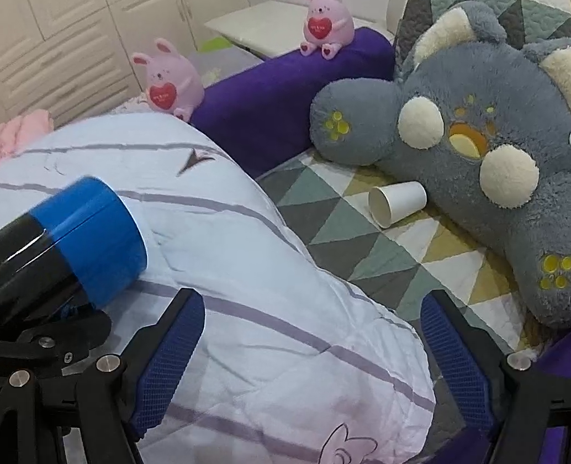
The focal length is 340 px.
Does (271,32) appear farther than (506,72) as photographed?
Yes

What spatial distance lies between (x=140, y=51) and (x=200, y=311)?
1975 millimetres

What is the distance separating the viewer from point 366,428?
16.0 cm

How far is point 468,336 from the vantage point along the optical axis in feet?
0.267

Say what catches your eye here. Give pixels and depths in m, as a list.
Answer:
- white paper cup (397,201): 0.543 m
- grey plush bear (483,159): 0.435 m
- quilt (273,325): 0.164 m

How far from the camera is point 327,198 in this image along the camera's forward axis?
0.646m

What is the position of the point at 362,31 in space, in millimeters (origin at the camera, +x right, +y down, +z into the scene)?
(171, -458, 668)

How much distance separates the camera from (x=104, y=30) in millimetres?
1411

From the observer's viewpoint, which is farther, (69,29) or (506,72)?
(69,29)

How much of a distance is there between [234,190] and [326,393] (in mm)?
143

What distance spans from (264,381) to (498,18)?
658 millimetres

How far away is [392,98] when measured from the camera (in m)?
0.568

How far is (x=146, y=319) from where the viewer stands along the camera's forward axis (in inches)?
6.70

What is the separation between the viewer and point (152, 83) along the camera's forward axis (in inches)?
21.17

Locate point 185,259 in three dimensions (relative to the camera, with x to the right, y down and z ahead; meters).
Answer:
(-0.058, 0.016, 0.193)

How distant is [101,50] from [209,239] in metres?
1.878

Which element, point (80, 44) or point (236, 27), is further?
point (80, 44)

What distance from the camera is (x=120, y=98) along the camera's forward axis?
1.708 metres
